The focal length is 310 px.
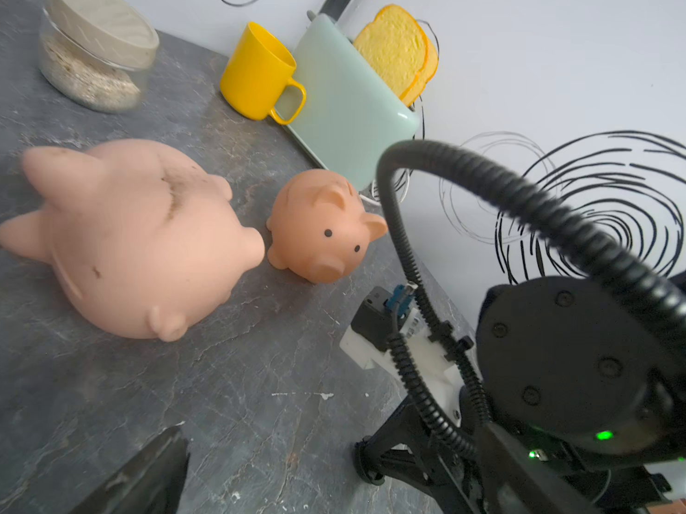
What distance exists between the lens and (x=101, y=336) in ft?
0.630

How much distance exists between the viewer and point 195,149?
1.155ft

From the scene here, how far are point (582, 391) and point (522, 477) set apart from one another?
0.054 meters

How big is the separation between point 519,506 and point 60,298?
0.249m

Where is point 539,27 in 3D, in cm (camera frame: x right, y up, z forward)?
(32.7, 35.9, 53.0)

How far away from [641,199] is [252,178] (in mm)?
607

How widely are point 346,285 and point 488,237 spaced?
367mm

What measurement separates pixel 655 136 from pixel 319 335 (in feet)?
1.927

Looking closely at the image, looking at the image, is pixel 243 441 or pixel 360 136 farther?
pixel 360 136

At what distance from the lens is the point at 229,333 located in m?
0.255

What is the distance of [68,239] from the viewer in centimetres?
14.8

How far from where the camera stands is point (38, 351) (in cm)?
16.7

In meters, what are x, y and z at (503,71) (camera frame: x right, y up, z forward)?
(0.285, 0.310, 0.564)

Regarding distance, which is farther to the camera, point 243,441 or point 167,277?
point 243,441

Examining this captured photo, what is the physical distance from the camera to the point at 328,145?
50.4cm

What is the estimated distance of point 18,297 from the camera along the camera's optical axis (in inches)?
6.85

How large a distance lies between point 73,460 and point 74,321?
74 mm

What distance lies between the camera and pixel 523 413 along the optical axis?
4.75 inches

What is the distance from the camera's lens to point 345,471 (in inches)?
10.17

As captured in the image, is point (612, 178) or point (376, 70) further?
point (612, 178)

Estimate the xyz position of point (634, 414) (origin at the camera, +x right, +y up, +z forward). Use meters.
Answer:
(0.091, -0.046, 0.101)

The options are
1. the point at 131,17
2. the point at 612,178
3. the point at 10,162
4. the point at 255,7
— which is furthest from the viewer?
the point at 255,7

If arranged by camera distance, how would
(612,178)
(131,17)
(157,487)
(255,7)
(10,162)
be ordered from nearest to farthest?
(157,487)
(10,162)
(131,17)
(612,178)
(255,7)
